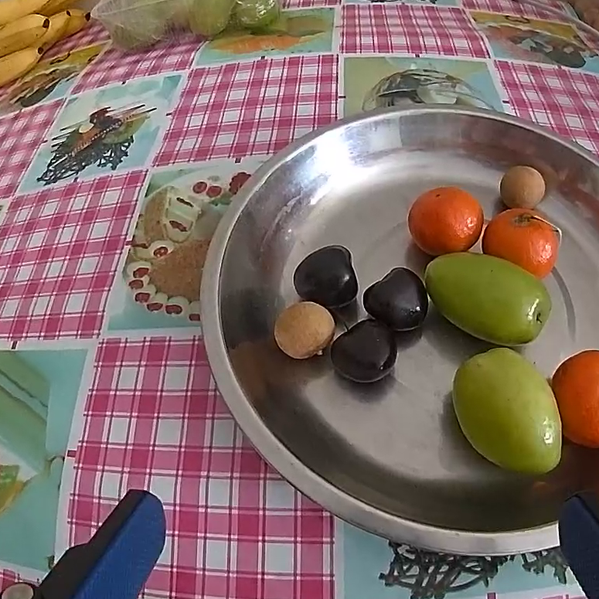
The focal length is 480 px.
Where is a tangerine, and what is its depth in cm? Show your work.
Pixel: (444, 217)
Opposite edges: (408, 226), (483, 214)
Span in pixels = √((483 - 408)² + (226 - 214)²) = 76 px
Real span ≈ 3.6 cm
Distance from the camera = focal length · real span / span in pixels = 480 · 3.6 / 76 = 22.7 cm
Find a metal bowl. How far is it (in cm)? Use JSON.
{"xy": [380, 454], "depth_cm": 19.2}
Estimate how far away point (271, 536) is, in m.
0.179
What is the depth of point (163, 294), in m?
0.229
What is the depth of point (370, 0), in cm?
37.7
